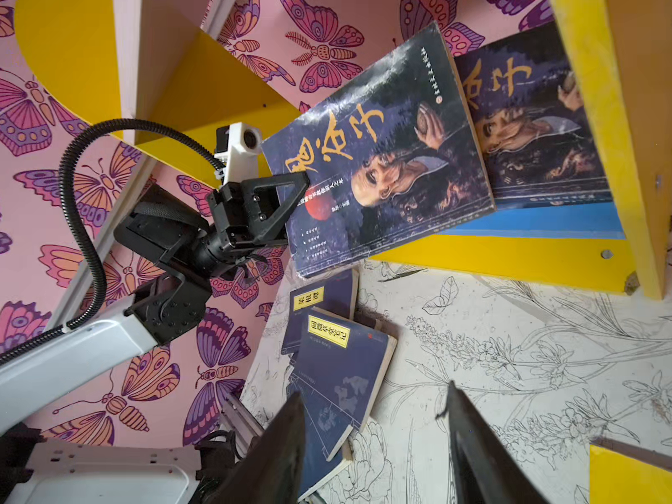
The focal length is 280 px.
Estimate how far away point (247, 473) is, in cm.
6.3
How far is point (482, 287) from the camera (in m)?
0.384
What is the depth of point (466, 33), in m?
0.501
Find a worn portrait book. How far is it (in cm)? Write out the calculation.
Location: (383, 145)
Edges: (345, 84), (403, 243)
Span in pixels = sqrt((403 - 345)^2 + (243 - 84)^2) = 169 px
Physical span ≈ 14.5 cm
Distance from the camera = focal length * physical span / span in pixels = 280 * 14.5 / 169 = 24.0 cm
